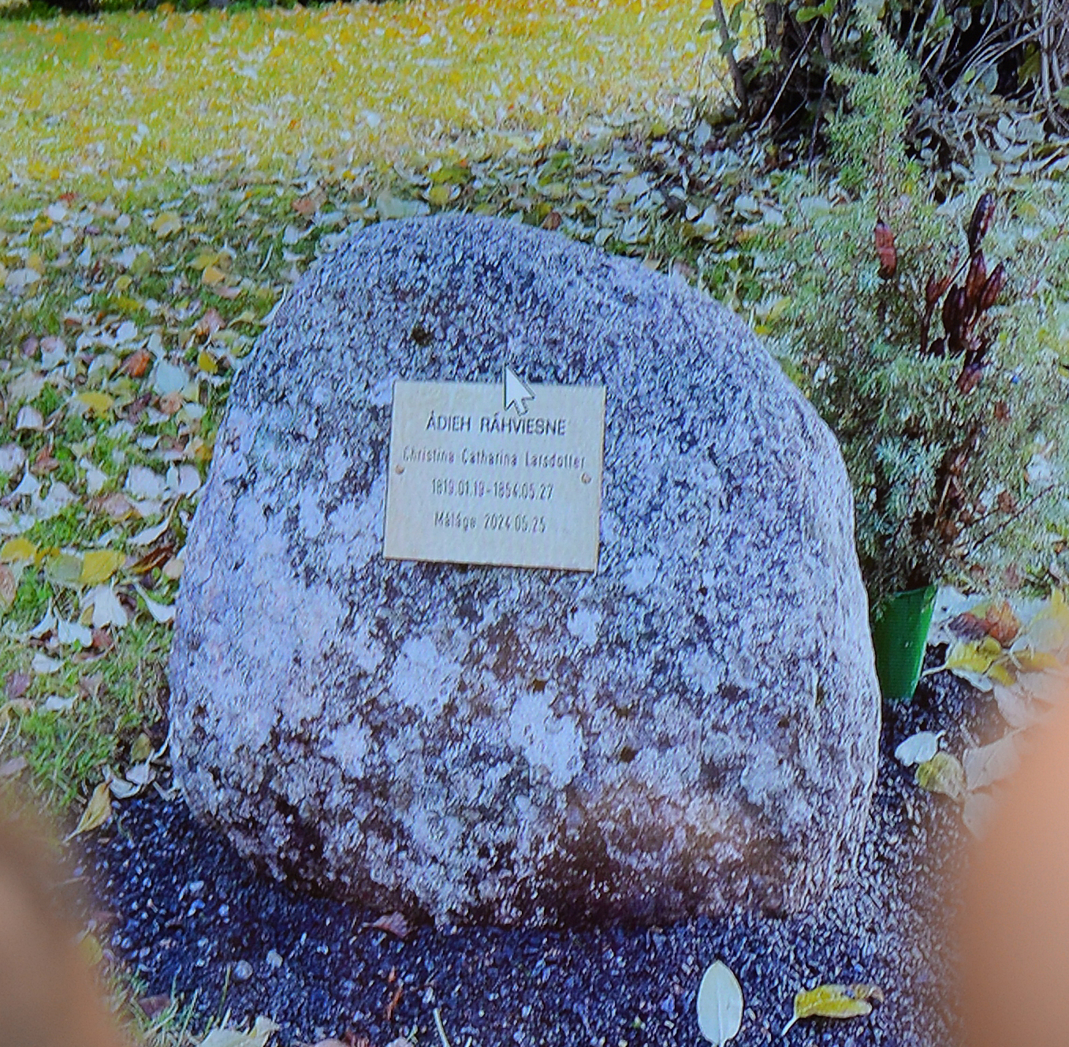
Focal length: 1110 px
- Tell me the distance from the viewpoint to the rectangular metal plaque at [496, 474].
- 803 mm
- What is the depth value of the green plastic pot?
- 910 mm
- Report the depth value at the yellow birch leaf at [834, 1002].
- 821 mm
